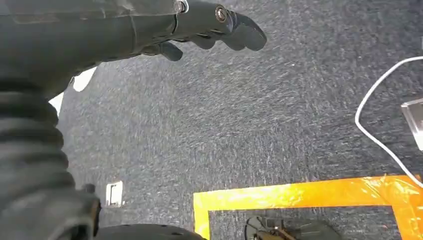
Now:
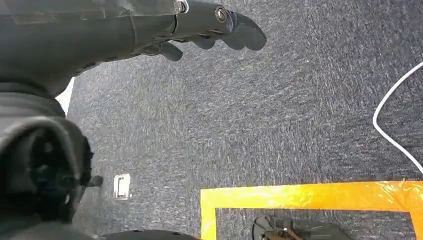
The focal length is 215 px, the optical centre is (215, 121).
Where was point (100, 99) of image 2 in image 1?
[91, 106]
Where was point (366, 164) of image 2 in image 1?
[350, 162]
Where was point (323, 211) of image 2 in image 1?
[312, 209]
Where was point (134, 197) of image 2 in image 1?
[127, 204]
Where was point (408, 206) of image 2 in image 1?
[390, 200]
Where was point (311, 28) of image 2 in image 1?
[295, 33]
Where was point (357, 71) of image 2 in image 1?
[340, 73]
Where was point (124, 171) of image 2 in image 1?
[116, 178]
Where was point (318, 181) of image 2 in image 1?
[307, 180]
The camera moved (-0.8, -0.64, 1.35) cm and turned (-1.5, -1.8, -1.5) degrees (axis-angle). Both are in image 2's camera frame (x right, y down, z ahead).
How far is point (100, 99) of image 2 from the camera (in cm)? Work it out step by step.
Match in image 1: (91, 106)
Lens distortion: small
With the camera's turn undone = (91, 106) rotated by (1.5, 1.8, 1.5) degrees = (100, 98)
Disparity in y = 98 − 99 = -1 px, too small to triangulate
Estimated depth ≈ 123.3 cm
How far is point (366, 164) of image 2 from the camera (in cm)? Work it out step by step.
Match in image 1: (350, 162)
Lens distortion: small
With the camera's turn undone = (350, 162) rotated by (1.5, 1.8, 1.5) degrees = (358, 161)
Disparity in x = 358 − 366 = -8 px, too small to triangulate
Estimated depth ≈ 45.2 cm
